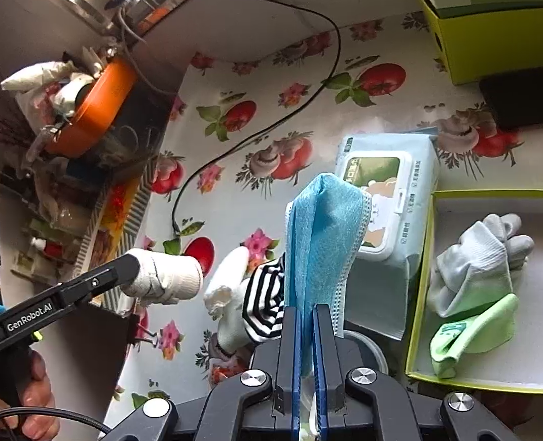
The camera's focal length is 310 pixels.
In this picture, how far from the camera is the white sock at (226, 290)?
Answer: 28.2 centimeters.
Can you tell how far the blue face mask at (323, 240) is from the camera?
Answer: About 11.9 centimeters from the camera.
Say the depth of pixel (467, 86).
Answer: 29.1 centimeters or so.
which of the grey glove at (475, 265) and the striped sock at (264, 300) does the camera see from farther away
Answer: That would be the striped sock.
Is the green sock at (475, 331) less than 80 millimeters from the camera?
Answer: Nope.
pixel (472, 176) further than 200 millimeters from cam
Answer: Yep.
